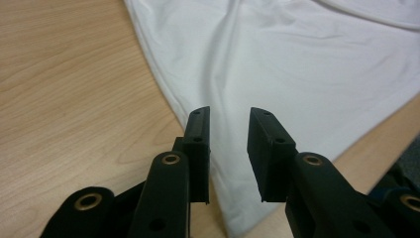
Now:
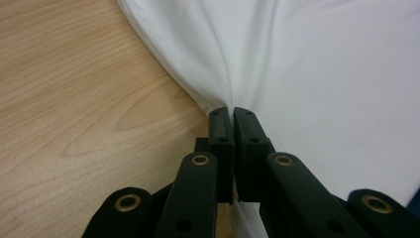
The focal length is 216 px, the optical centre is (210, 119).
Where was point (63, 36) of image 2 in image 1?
[109, 73]
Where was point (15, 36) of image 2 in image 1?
[74, 73]
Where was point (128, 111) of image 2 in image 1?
[160, 131]
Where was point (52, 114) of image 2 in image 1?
[106, 133]
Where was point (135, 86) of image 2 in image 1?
[164, 112]
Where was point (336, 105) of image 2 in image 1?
[313, 127]
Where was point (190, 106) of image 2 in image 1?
hidden
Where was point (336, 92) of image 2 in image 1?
[313, 117]
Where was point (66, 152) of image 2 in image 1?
[118, 160]
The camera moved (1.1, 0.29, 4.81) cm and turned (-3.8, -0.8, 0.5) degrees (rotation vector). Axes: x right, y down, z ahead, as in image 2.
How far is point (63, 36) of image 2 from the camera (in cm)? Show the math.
Match in image 1: (109, 73)
Lens distortion: small
With the camera's turn undone = (109, 73) rotated by (3.8, 0.8, -0.5) degrees = (111, 59)
Parallax in x = 111 − 63 = 48 px
Pixels from centre = 111 − 210 = -99 px
Depth = (focal length × move right − pixels from centre × move ahead) / parallax = (216 × 1.1 − (-99) × 4.81) / 48 = (237.6 − (-476.19)) / 48 = 713.79 / 48 = 14.9 cm
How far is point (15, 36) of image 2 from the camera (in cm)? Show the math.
Match in image 1: (74, 73)
Lens distortion: small
With the camera's turn undone = (74, 73) rotated by (3.8, 0.8, -0.5) degrees = (76, 59)
Parallax in x = 76 − 15 = 61 px
Pixels from centre = 76 − 210 = -134 px
Depth = (focal length × move right − pixels from centre × move ahead) / parallax = (216 × 1.1 − (-134) × 4.81) / 61 = (237.6 − (-644.54)) / 61 = 882.14 / 61 = 14.5 cm
